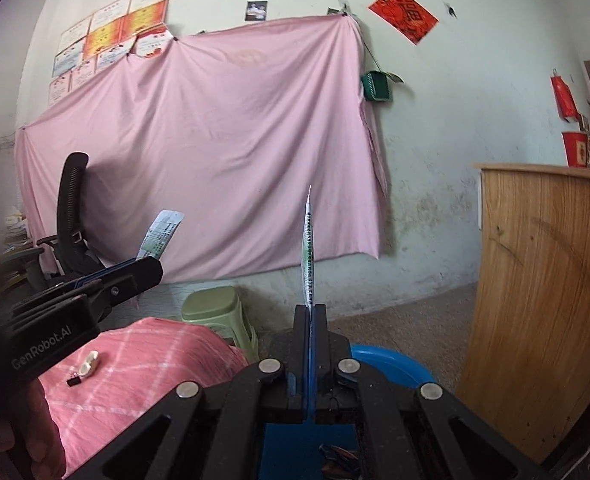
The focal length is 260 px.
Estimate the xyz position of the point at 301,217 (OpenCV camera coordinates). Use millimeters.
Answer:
(25, -90, 1069)

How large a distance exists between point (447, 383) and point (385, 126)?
1077mm

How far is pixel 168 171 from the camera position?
0.993 m

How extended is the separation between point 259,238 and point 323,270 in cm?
32.6

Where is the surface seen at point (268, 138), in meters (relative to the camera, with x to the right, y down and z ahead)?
(-0.108, -0.406, 0.998)

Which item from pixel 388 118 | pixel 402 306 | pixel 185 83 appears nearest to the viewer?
pixel 185 83

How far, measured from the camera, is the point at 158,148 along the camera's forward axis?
968mm

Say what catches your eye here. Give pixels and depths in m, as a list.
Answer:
- pink checked blanket (151,361): 0.304 m
- round blue plastic bin (393,367): 0.311 m

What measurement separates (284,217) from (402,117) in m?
0.717

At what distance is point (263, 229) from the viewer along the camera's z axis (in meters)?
1.066

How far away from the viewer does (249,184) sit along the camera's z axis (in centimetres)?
102.3

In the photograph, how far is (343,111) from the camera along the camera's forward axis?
3.200 feet

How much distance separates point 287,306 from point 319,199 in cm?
51.3

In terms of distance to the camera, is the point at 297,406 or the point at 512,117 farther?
the point at 512,117

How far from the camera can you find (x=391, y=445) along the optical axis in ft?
0.141

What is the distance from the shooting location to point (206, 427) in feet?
0.199

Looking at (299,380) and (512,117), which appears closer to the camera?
(299,380)

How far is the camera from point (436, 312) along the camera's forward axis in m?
1.118
